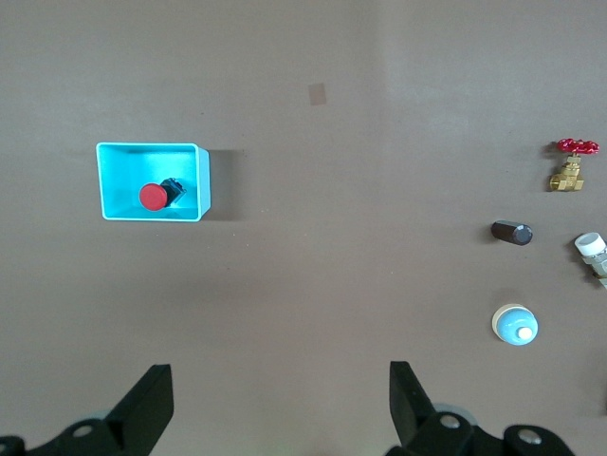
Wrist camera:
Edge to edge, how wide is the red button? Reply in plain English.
The red button is roughly 3.8 cm across.
